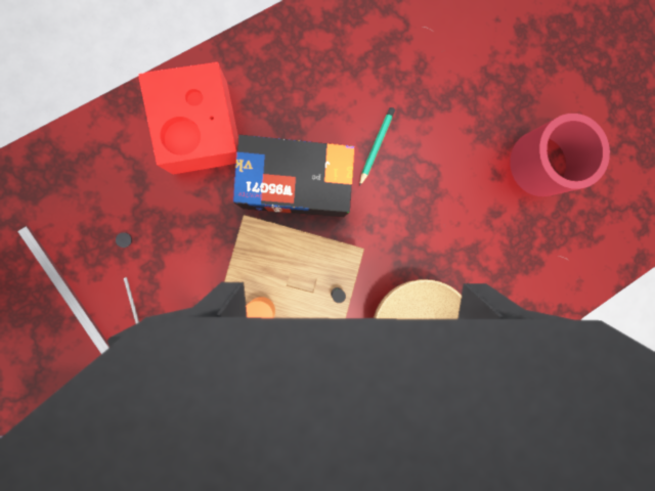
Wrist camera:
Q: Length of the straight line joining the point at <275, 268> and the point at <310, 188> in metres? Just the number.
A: 0.10
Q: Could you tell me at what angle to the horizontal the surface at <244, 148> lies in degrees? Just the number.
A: 0
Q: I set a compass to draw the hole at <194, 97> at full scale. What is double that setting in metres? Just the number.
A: 0.02
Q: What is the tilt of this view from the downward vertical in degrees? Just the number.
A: 5
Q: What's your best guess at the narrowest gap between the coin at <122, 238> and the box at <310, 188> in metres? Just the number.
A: 0.14
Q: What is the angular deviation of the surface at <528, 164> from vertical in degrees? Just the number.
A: 0
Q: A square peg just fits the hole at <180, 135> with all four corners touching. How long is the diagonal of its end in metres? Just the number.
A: 0.04
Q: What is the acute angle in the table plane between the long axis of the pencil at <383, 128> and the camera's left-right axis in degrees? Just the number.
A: 67
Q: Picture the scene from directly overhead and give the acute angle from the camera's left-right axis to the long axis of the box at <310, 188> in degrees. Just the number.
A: 4
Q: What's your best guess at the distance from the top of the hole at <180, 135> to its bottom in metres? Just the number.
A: 0.01
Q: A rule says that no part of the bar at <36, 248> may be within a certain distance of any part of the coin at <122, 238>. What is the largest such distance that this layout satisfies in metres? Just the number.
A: 0.07
